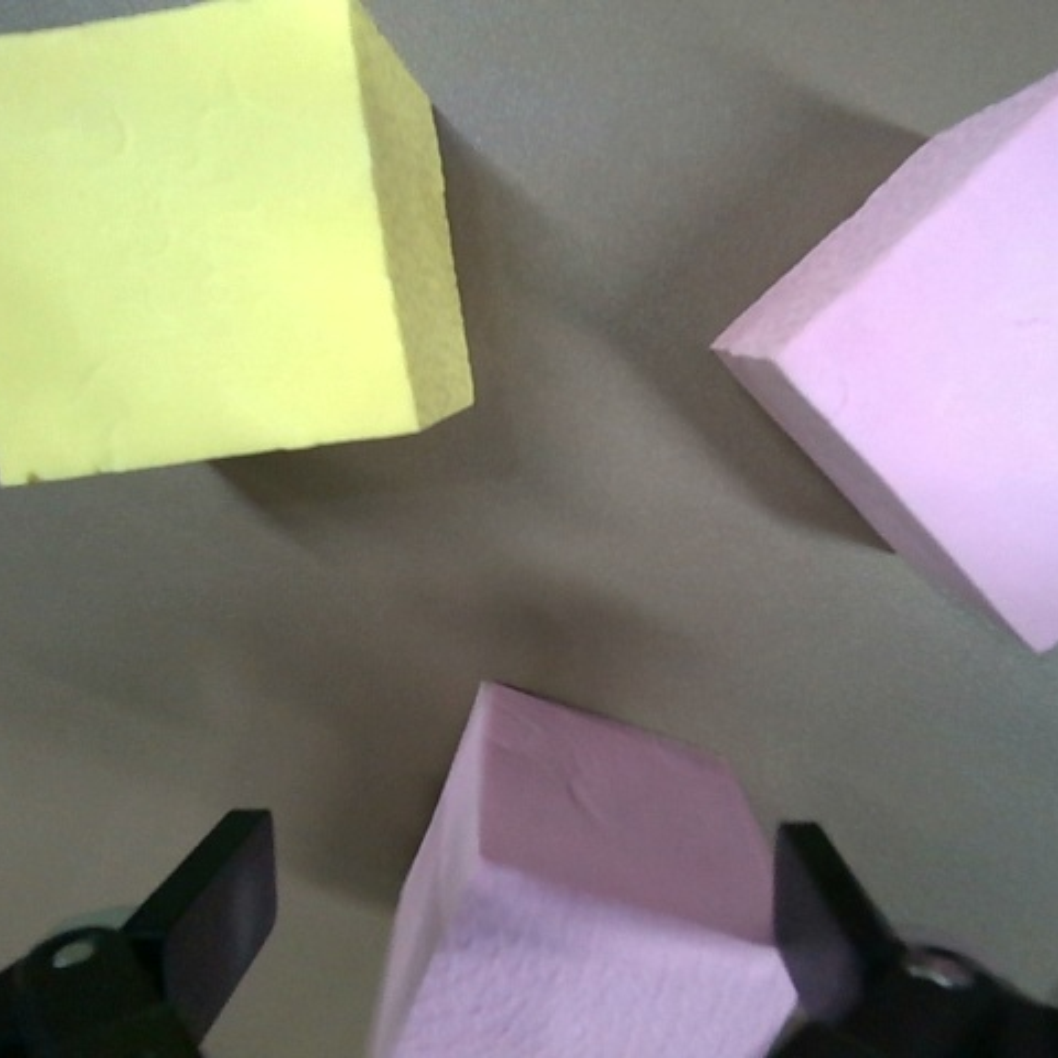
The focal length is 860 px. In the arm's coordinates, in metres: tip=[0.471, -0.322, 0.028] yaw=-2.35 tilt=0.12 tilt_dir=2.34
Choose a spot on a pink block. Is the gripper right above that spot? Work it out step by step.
Pink block: at (1021, 358)
Where the gripper would land: (526, 861)
Error right in the image: about 0.075 m
Error up in the image: about 0.094 m
Image right, in the arm's axes = (cos(yaw), sin(yaw)) = (cos(-2.35), sin(-2.35)) = (-0.703, -0.711)
Image up, in the arm's axes = (-sin(yaw), cos(yaw)) = (0.711, -0.703)
Move = error right * image right + error up * image up = 0.075 * (-0.703, -0.711) + 0.094 * (0.711, -0.703) = (0.014, -0.119) m
New position = tip + move = (0.471, -0.322) + (0.014, -0.119) = (0.485, -0.441) m
Distance to move = sqrt(0.014^2 + (-0.119)^2) = 0.120 m
Lined up (within 0.02 m)? 0.120 >= 0.02, so no
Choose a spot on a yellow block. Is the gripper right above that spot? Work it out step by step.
Yellow block: at (188, 199)
Where the gripper would land: (526, 861)
Error right in the image: about -0.041 m
Error up in the image: about 0.117 m
Image right, in the arm's axes = (cos(yaw), sin(yaw)) = (cos(-2.35), sin(-2.35)) = (-0.703, -0.711)
Image up, in the arm's axes = (-sin(yaw), cos(yaw)) = (0.711, -0.703)
Move = error right * image right + error up * image up = -0.041 * (-0.703, -0.711) + 0.117 * (0.711, -0.703) = (0.112, -0.053) m
New position = tip + move = (0.471, -0.322) + (0.112, -0.053) = (0.583, -0.375) m
Distance to move = sqrt(0.112^2 + (-0.053)^2) = 0.124 m
Lined up (within 0.02 m)? 0.124 >= 0.02, so no
